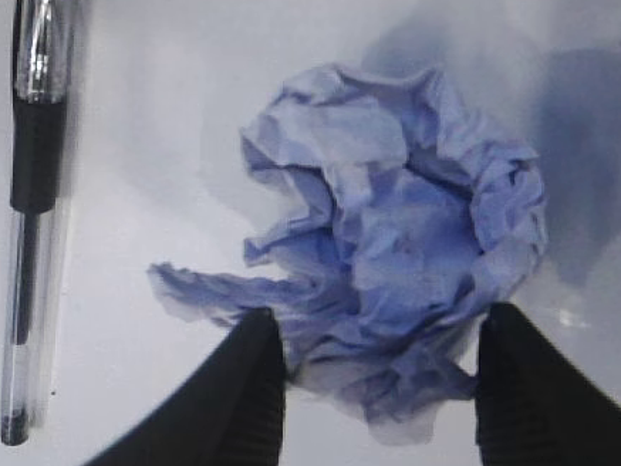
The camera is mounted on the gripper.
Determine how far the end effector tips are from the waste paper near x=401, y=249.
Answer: Close to 1.5 centimetres.
